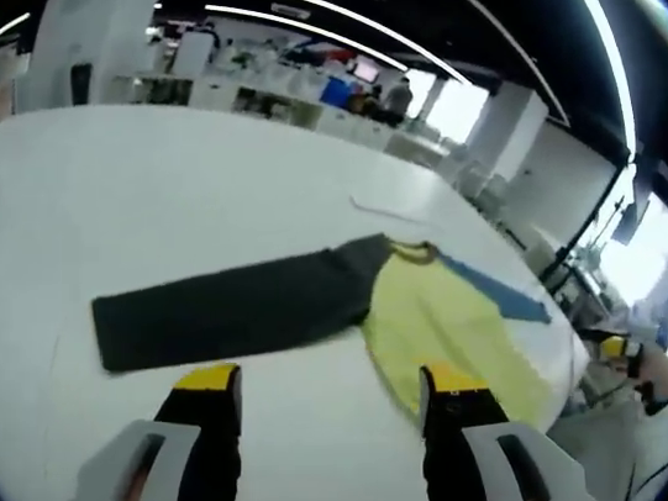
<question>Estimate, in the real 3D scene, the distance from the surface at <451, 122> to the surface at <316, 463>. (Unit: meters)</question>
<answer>Approximately 6.187 meters.</answer>
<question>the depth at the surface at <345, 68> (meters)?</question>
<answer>Approximately 4.774 meters.</answer>
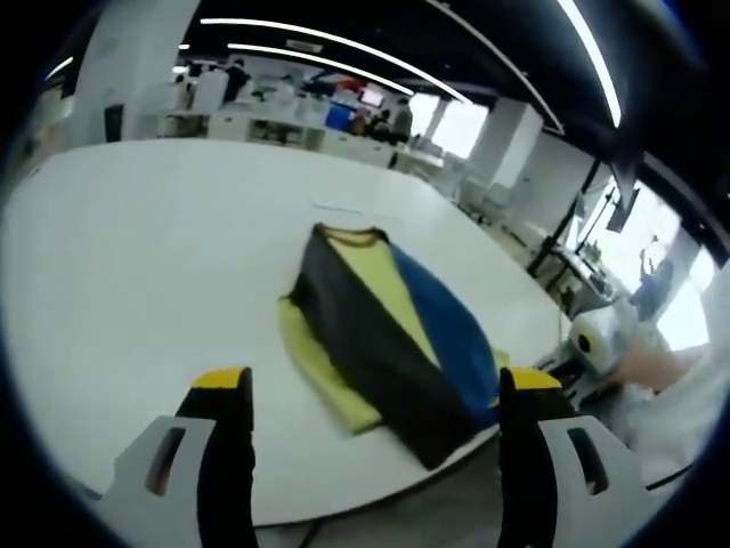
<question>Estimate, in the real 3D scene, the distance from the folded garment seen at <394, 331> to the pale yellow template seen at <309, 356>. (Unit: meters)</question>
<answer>Approximately 0.116 meters.</answer>
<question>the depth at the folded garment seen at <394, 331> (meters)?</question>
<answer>Approximately 0.311 meters.</answer>
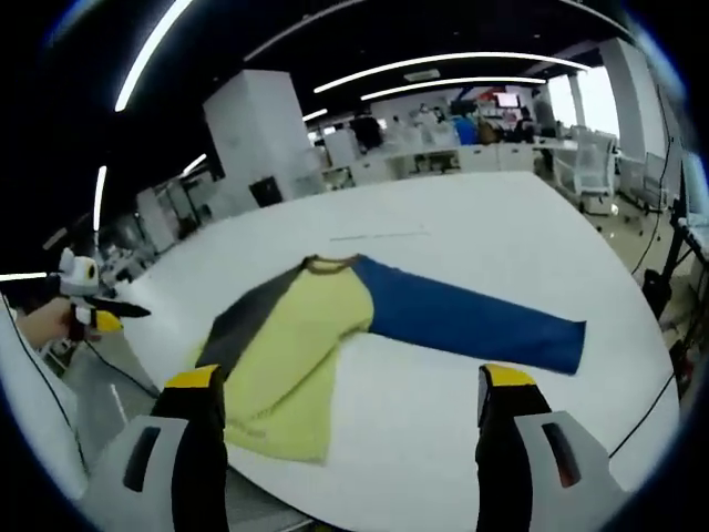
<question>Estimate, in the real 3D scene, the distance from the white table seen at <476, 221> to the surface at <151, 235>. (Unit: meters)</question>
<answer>Approximately 6.634 meters.</answer>
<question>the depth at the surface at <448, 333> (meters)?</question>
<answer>Approximately 0.281 meters.</answer>
